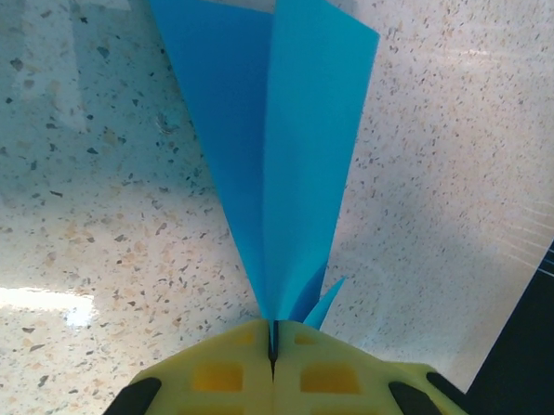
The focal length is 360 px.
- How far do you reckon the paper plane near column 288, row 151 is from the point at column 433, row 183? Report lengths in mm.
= 147
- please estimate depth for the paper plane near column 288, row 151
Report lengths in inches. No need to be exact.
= 5
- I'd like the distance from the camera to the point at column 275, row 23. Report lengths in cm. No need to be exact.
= 11
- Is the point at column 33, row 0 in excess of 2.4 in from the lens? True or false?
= True
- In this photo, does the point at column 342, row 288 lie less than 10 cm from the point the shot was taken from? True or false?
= False
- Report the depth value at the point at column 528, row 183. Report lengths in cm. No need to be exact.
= 37
